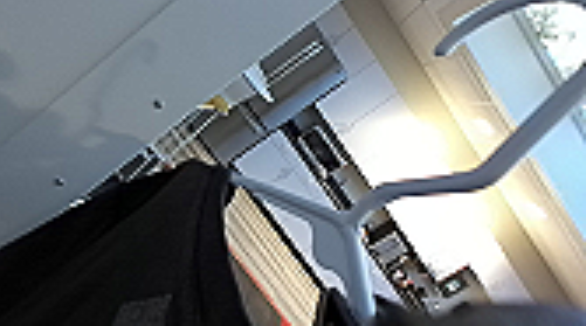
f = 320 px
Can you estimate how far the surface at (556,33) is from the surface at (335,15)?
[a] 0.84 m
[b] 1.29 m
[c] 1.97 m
[c] 1.97 m
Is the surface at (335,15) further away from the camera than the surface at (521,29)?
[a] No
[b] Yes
[b] Yes
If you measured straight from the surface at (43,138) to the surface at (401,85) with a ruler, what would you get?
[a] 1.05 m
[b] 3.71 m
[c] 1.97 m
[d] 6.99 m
[b] 3.71 m
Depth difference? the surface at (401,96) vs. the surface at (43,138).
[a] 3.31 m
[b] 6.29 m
[a] 3.31 m
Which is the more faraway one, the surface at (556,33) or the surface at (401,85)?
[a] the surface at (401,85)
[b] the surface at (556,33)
[a] the surface at (401,85)
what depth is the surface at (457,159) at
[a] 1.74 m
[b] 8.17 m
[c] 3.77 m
[c] 3.77 m
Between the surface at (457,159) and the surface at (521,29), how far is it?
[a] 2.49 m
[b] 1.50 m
[b] 1.50 m
